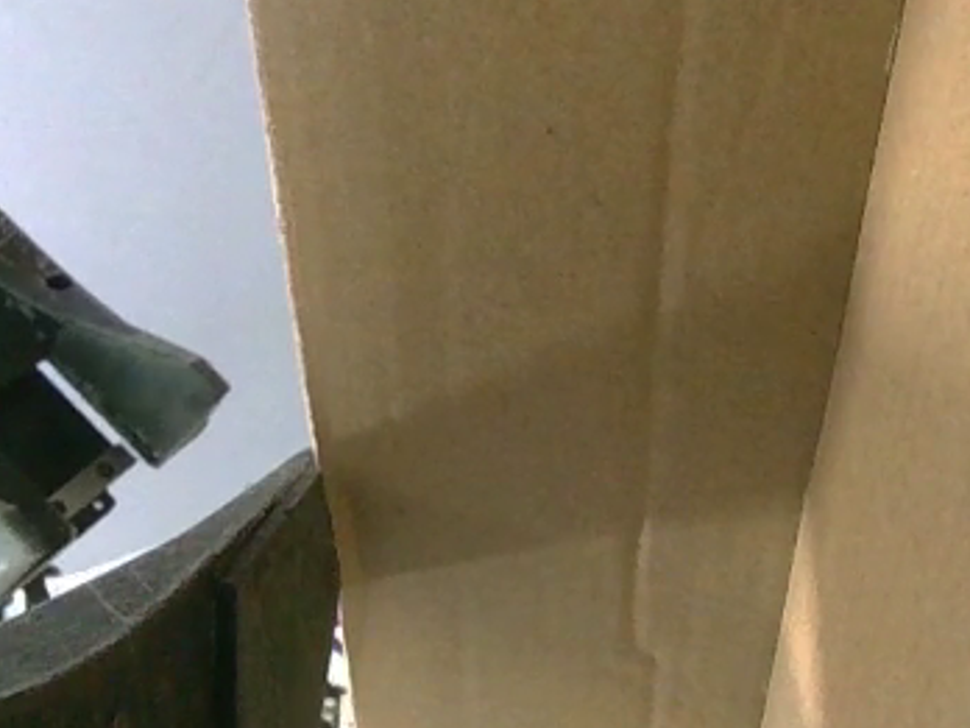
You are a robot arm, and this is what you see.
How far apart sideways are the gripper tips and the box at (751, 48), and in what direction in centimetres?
Right 1.5cm

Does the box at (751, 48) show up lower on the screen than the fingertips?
No

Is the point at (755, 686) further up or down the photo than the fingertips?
Down

